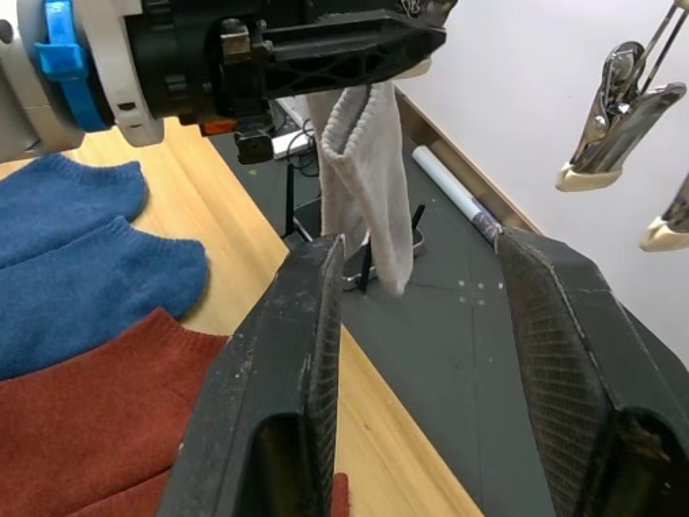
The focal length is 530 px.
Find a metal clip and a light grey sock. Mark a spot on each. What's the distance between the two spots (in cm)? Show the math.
Metal clip: pixel (625, 110), depth ~ 19.2 cm
Light grey sock: pixel (363, 178), depth ~ 27.7 cm
Difference in the image plane ~ 10.0 cm
Depth difference = 27.7 - 19.2 = 8.5 cm
Total distance = sqrt(difference in the image plane**2 + depth difference**2) = sqrt(10.0**2 + 8.5**2) = 13.1 cm
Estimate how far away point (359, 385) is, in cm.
31.8
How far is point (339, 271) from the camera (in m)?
0.10
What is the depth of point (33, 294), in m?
0.33
